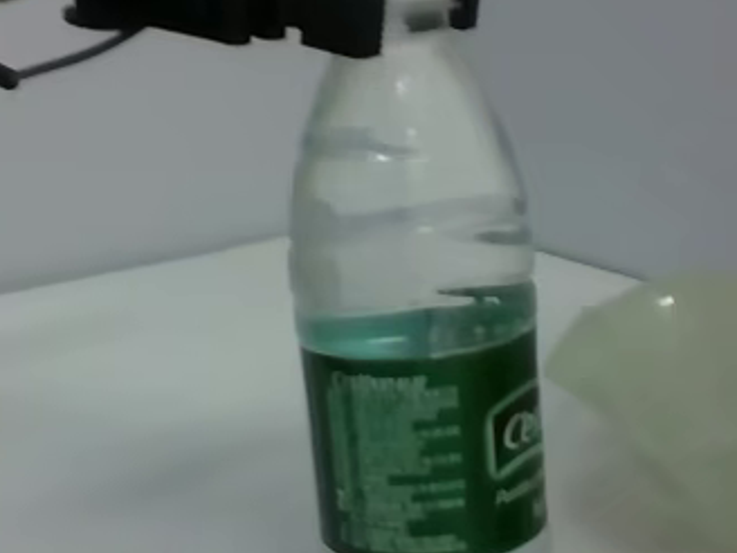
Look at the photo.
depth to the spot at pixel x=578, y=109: 78.0 cm.
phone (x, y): Not in frame.
